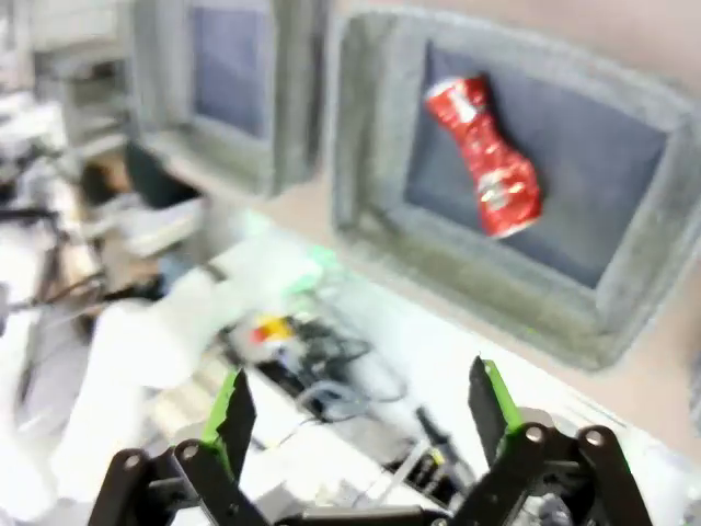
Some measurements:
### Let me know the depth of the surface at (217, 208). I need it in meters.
approximately 2.399 m

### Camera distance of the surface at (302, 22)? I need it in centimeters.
approximately 31.0 cm

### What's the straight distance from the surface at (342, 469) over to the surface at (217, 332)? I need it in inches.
approximately 21.4 in

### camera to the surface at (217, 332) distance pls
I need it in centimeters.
approximately 65.7 cm

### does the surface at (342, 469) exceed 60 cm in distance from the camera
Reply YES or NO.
YES

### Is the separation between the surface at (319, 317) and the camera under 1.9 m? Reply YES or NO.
YES

